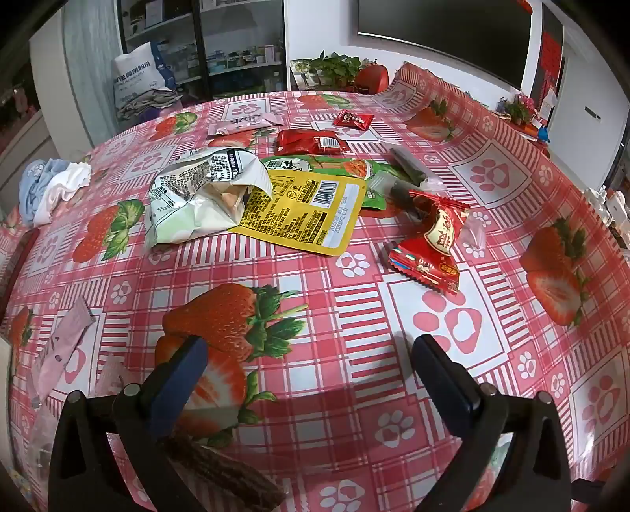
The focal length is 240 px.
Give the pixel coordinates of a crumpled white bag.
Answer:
[196,193]

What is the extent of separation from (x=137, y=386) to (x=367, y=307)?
110 mm

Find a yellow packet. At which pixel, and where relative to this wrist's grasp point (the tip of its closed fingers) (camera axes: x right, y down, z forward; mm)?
[307, 208], offset (-1, -72, 17)

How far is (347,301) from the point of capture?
124mm

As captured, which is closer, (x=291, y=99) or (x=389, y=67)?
(x=291, y=99)

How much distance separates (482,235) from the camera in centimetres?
14.4

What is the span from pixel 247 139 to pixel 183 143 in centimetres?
9.2

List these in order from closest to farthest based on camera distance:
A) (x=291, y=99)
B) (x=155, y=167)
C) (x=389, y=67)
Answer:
(x=155, y=167) → (x=291, y=99) → (x=389, y=67)

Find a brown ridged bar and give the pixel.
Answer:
[228,473]

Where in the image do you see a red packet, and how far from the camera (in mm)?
[310, 142], 187 mm

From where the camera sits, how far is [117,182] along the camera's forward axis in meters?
0.208

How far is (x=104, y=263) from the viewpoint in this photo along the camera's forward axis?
0.142 m

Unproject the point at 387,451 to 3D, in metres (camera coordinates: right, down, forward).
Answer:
(0.035, 0.081, 0.081)

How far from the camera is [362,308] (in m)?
0.122

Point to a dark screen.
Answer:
[445, 35]

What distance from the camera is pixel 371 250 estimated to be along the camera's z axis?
0.141 metres

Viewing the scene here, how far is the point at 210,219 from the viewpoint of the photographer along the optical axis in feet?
0.434

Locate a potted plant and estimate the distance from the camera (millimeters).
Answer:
(335, 65), 991 millimeters

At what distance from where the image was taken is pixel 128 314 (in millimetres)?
119

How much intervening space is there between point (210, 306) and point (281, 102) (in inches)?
11.36

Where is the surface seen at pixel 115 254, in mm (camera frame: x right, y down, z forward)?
(-154, -11, 146)

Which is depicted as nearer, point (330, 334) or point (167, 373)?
point (167, 373)
